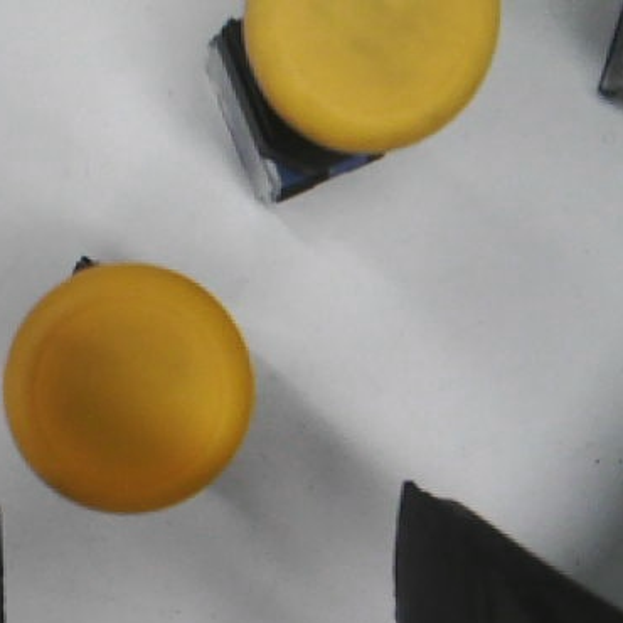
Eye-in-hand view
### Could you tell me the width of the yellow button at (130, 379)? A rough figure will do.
4 centimeters

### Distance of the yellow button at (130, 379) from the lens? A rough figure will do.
13 centimeters

